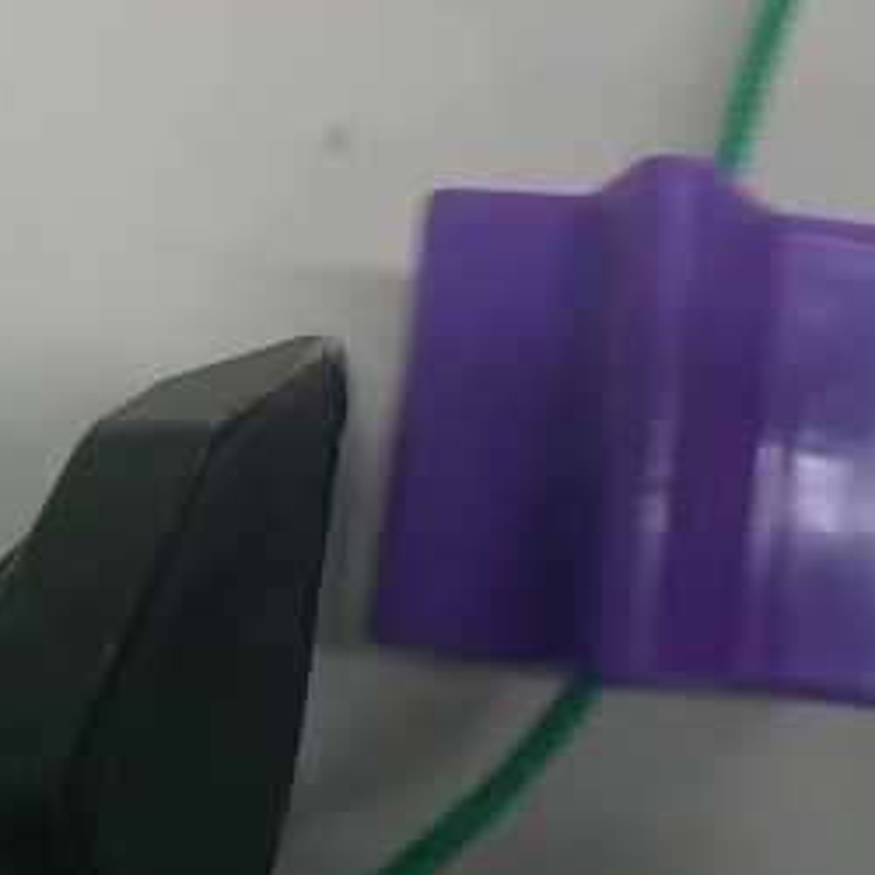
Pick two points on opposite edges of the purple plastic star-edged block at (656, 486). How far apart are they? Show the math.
Real size ≈ 2.9 cm
Edge pixels: (641, 682), (683, 159)
Apparent size = sqrt((683 - 641)^2 + (682 - 159)^2) = 525 px
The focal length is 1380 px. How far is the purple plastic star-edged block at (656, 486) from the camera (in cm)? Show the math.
Distance from the camera = focal length * real size / apparent size = 1380 * 2.9 / 525 = 7.6 cm
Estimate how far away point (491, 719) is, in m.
0.091
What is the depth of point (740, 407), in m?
0.078
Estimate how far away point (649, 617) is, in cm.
7.5
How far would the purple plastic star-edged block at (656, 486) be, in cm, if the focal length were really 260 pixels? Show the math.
Distance from the camera = focal length * real size / apparent size = 260 * 2.9 / 525 = 1.4 cm
